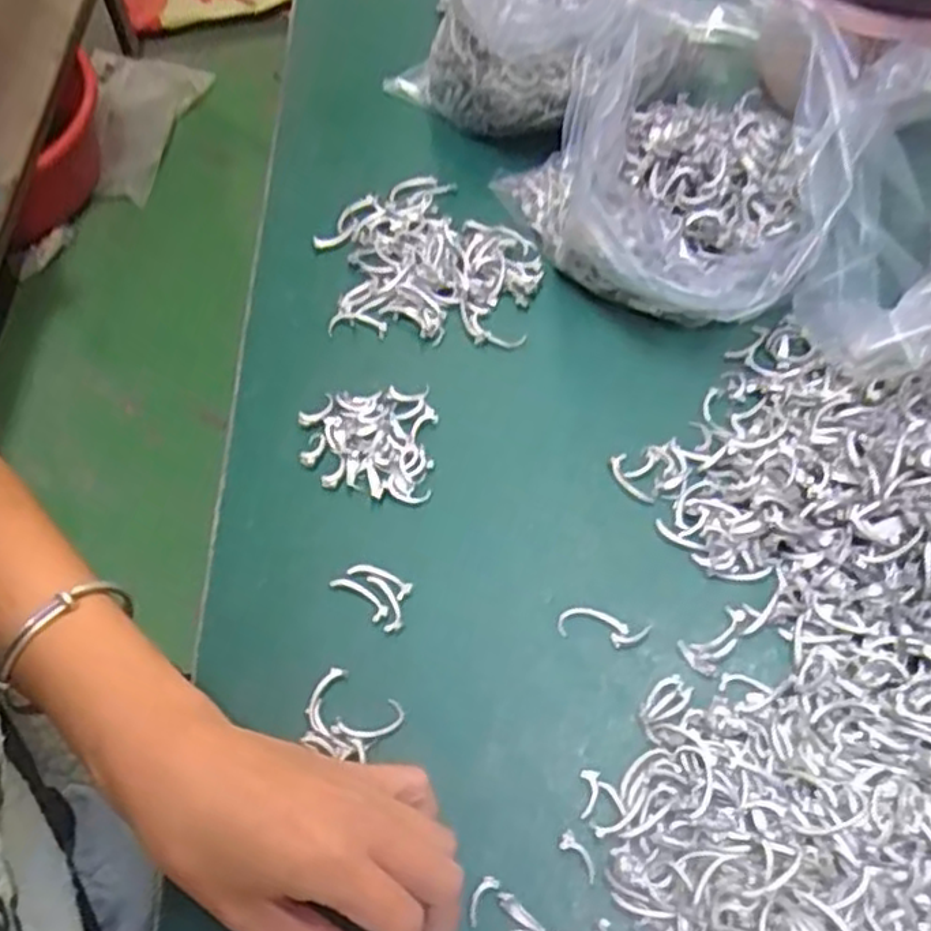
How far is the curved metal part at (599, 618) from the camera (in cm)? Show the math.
Opposite edges: (557, 627), (629, 626)
Actual span ≈ 3.2 cm
Span in pixels = sqrt((629 - 557)^2 + (627 - 626)^2) = 72 px
Focal length ≈ 870 px
Distance = focal length * actual span / span in pixels = 870 * 3.2 / 72 = 38.7 cm
